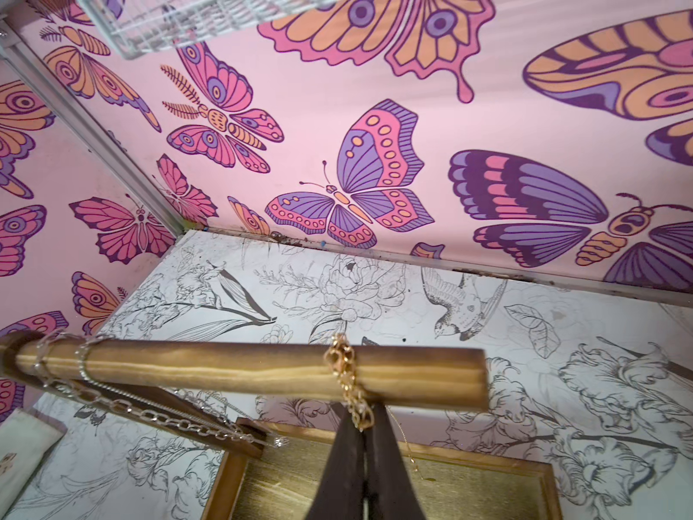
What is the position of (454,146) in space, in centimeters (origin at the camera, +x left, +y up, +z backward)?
(-11.7, 11.3, -30.5)

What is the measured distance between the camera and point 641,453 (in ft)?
0.773

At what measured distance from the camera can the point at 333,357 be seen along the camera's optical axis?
9.7 centimetres

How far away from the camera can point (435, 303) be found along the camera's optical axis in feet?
1.235

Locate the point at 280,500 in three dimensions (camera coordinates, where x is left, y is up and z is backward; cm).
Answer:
(6.5, -22.4, -30.0)

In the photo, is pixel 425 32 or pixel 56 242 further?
pixel 56 242

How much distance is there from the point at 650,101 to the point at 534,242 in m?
0.165

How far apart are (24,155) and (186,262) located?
28.0 cm

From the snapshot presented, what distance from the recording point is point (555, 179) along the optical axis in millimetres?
284

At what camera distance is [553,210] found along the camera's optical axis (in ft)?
1.010

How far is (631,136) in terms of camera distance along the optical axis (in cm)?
23.2

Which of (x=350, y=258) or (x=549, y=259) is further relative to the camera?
(x=350, y=258)

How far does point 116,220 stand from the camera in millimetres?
623

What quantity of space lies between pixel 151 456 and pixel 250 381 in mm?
380

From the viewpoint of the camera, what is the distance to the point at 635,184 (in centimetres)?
25.6

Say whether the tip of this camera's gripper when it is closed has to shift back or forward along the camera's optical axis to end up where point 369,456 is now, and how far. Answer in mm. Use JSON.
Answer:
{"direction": "back", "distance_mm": 19}

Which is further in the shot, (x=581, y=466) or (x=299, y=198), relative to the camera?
(x=299, y=198)

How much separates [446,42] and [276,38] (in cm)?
17.5

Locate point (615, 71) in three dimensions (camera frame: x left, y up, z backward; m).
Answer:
(-0.206, 0.134, -0.209)

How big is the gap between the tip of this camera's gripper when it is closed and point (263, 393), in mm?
39

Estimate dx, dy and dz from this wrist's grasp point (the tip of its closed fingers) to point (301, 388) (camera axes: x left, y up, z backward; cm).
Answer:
(2.1, 0.8, -0.6)

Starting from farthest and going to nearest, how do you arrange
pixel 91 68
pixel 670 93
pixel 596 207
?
1. pixel 91 68
2. pixel 596 207
3. pixel 670 93

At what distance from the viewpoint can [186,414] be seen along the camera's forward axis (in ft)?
0.798

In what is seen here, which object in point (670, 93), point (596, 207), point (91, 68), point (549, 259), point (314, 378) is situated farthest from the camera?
point (91, 68)

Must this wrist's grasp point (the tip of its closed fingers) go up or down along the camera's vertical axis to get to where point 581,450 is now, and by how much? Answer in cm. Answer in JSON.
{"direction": "down", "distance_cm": 10.9}

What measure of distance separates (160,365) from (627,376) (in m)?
0.381

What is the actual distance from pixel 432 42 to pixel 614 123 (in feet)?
0.547
